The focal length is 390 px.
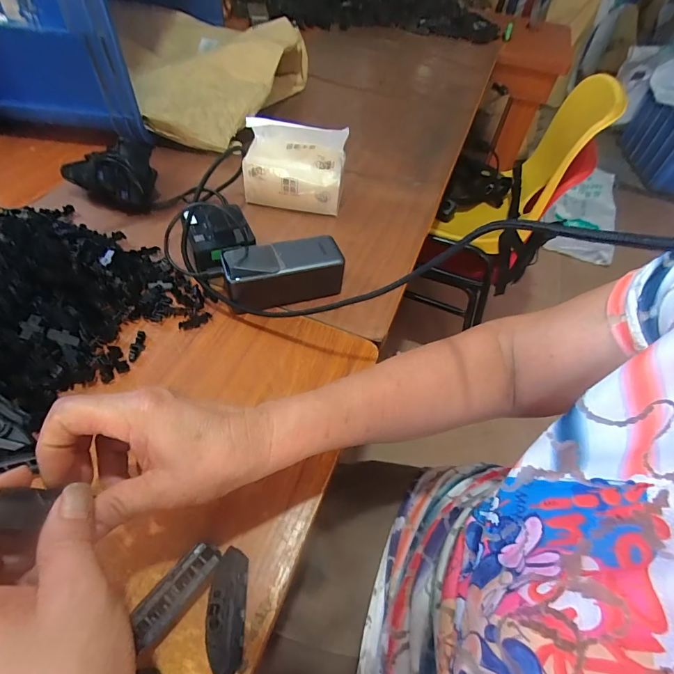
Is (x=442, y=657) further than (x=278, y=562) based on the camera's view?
No

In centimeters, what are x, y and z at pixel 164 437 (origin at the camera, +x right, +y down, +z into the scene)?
(-9.9, 5.8, 22.4)

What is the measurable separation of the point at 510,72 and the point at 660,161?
1594 mm

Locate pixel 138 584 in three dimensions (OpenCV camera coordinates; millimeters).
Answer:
(-141, 175, 276)

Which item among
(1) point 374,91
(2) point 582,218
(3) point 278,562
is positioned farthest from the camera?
(2) point 582,218

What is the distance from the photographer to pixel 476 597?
0.744 ft

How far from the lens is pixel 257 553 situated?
29.3 centimetres

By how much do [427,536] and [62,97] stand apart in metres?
0.762

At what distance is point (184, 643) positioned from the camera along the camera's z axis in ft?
0.845

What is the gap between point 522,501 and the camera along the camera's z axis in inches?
9.43

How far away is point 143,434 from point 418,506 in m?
0.292

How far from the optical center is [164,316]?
420mm

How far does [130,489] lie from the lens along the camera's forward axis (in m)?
0.227

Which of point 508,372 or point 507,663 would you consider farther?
point 508,372

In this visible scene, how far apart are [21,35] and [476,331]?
0.702 m

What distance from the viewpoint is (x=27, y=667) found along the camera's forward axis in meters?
0.150

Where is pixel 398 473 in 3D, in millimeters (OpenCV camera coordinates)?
(69, 154, 438)

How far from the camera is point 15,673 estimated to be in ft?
0.485

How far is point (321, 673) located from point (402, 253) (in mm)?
458

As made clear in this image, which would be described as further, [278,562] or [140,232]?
[140,232]

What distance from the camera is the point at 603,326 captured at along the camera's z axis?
0.801 ft

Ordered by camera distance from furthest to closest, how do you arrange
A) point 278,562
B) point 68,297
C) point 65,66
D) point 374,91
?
point 374,91 > point 65,66 > point 68,297 > point 278,562

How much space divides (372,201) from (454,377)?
1.198ft
